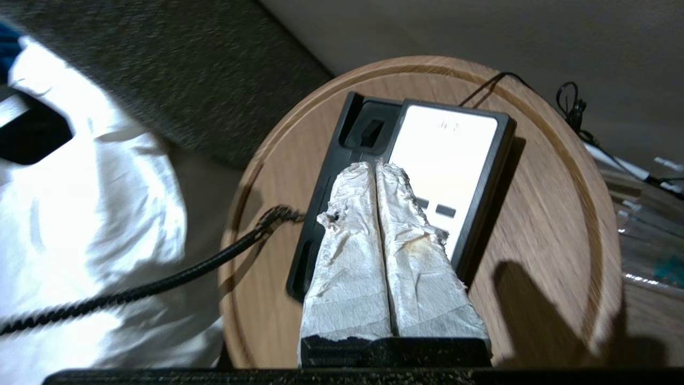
### Compared to the point at (473, 46), how much farther from the lens is the point at (261, 68)? Roughly is fine. Tell me briefly.
16 centimeters farther.

### So how far away from us is the point at (71, 247) in this picture? Roughly is fine. Answer in a sentence.
The camera is 50 centimeters from the point at (71, 247).

### Work out how far the point at (86, 233) is from the camera's viewpoint. Roughly is fine. Tell me briefly.
Roughly 50 centimeters.

